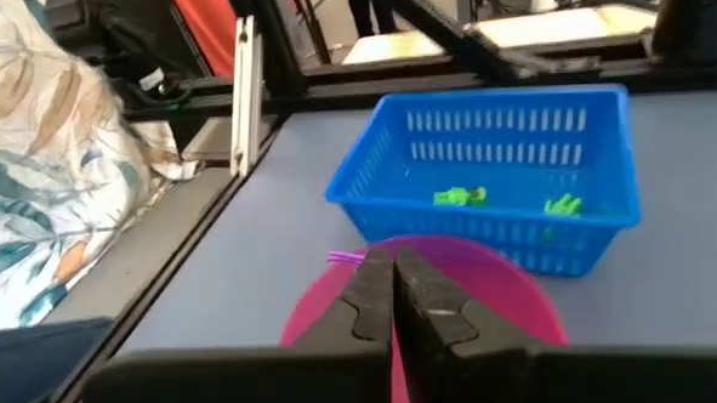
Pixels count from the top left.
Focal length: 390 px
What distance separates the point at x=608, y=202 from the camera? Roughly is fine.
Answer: 20 centimeters
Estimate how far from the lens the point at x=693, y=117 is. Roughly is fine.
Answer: 28 centimeters
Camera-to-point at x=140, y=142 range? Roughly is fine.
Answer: 188 centimeters
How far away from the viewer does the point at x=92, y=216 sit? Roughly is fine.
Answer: 169 centimeters
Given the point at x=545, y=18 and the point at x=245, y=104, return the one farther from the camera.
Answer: The point at x=545, y=18
